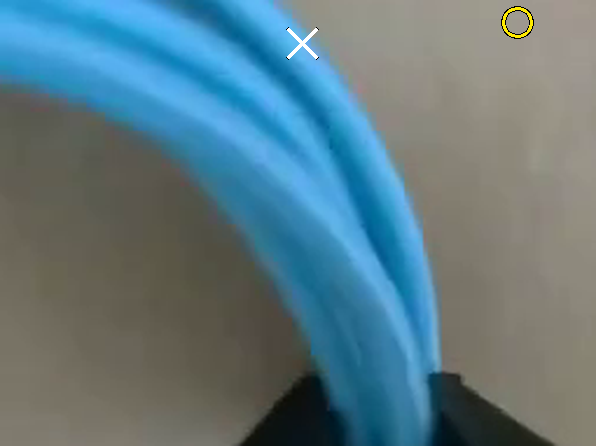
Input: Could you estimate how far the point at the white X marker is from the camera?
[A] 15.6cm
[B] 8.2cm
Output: B
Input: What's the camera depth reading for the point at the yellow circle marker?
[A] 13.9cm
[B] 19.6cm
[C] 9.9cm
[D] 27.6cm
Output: C
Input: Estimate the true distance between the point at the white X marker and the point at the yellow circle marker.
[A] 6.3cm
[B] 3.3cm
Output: B
